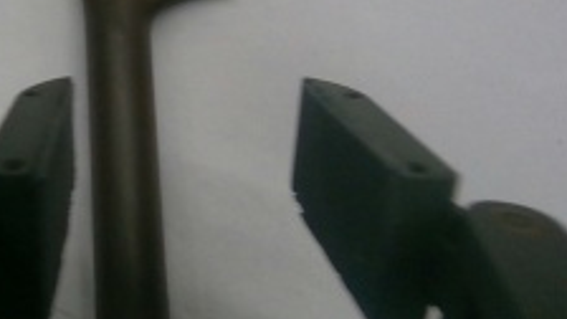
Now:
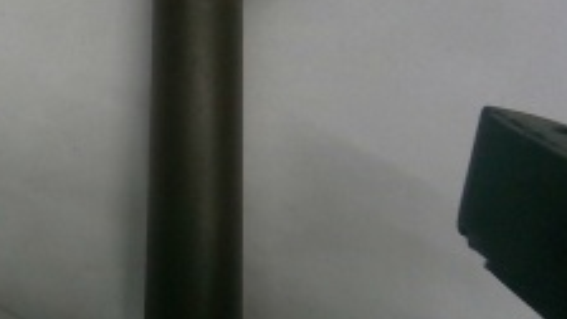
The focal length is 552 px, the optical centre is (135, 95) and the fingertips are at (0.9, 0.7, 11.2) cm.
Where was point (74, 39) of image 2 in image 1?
[32, 72]
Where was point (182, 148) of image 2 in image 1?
[110, 139]
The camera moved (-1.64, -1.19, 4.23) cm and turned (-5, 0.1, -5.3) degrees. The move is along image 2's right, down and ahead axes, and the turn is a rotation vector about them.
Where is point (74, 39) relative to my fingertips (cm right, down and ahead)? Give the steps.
In image 1: (32, 72)
Lens distortion: small
Without the rotation = (32, 72) rotated by (5, -0.1, 5.3) degrees = (35, 14)
Shift in x = 35 − 74 = -39 px
Pixels from centre = 35 − 135 = -100 px
Depth = (focal length × move right − pixels from centre × move ahead) ÷ shift = (552 × (-1.64) − (-100) × 4.23) ÷ (-39) = (-905.28 − (-423)) ÷ (-39) = -482.28 ÷ (-39) = 12.4 cm
Right of the camera = (x − centre x) × depth ÷ focal length = (74 − 135) × 12.4 ÷ 552 = -1.4 cm
Down from the camera = (y − centre y) × depth ÷ focal length = (39 − 95) × 12.4 ÷ 552 = -1.3 cm
Offset = (right, down, depth) − fingertips = (-1.4, -1.3, 12.4) − (0.9, 0.7, 11.2) = (-2.3, -2.0, 1.2) cm
If I closed now, would that point be between the fingertips? no
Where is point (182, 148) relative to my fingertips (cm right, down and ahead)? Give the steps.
In image 1: (110, 139)
Lens distortion: small
Without the rotation = (110, 139) rotated by (5, -0.1, 5.3) degrees = (107, 88)
Shift in x = 107 − 182 = -75 px
Pixels from centre = 107 − 135 = -28 px
Depth = (focal length × move right − pixels from centre × move ahead) ÷ shift = (552 × (-1.64) − (-28) × 4.23) ÷ (-75) = (-905.28 − (-118.44)) ÷ (-75) = -786.84 ÷ (-75) = 10.5 cm
Right of the camera = (x − centre x) × depth ÷ focal length = (182 − 135) × 10.5 ÷ 552 = 0.9 cm
Down from the camera = (y − centre y) × depth ÷ focal length = (148 − 95) × 10.5 ÷ 552 = 1.0 cm
Offset = (right, down, depth) − fingertips = (0.9, 1.0, 10.5) − (0.9, 0.7, 11.2) = (0.0, 0.3, -0.7) cm
If I closed now, would that point be between the fingertips? yes
